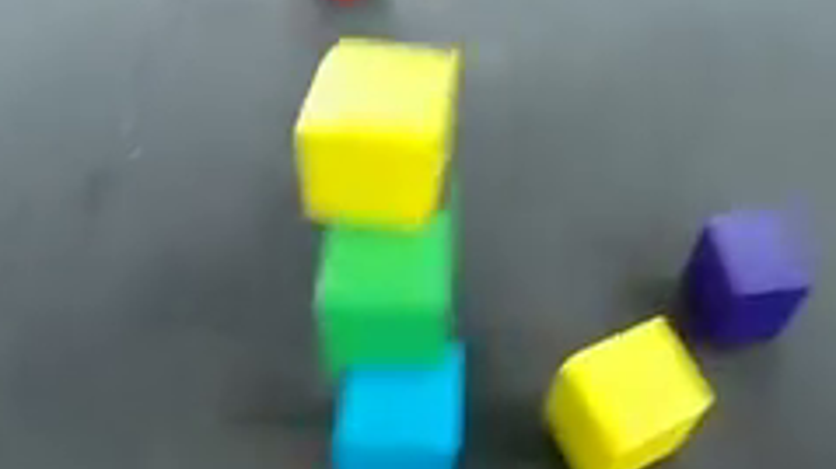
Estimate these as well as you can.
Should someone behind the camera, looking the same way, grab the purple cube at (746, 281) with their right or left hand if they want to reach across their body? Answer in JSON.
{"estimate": "left"}
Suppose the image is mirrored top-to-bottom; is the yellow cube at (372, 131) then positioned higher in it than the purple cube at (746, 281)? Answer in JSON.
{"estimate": "no"}
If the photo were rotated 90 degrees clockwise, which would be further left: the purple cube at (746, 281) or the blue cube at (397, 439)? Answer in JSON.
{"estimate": "the blue cube"}
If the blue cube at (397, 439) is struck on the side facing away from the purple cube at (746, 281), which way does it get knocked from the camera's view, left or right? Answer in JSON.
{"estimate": "right"}
